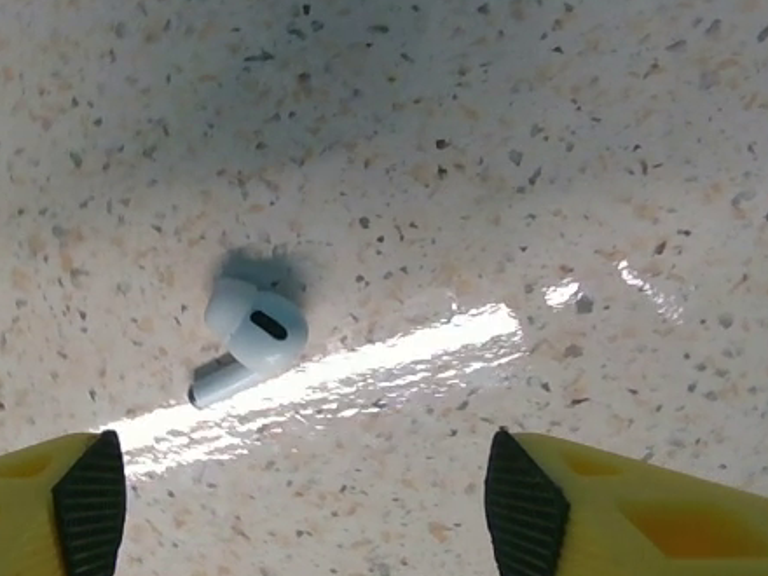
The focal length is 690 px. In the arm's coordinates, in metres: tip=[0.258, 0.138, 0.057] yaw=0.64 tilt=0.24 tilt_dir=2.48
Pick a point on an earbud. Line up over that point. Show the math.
Earbud: pixel (250, 332)
Going straight down, the gripper lands at: (318, 328)
Error right in the image ≈ -0.014 m
Error up in the image ≈ 0.002 m
Image right, in the arm's axes = (cos(yaw), sin(yaw)) = (cos(0.64), sin(0.64)) = (0.802, 0.597)
Image up, in the arm's axes = (-sin(yaw), cos(yaw)) = (-0.597, 0.802)
Move = error right × image right + error up × image up = -0.014 × (0.802, 0.597) + 0.002 × (-0.597, 0.802) = (-0.012, -0.007) m
New position = tip + move = (0.258, 0.138) + (-0.012, -0.007) = (0.246, 0.131) m
Length of the move = √((-0.012)² + (-0.007)²) = 0.014 m
Lined up to begin with (within 0.02 m)? 0.014 < 0.02, so yes
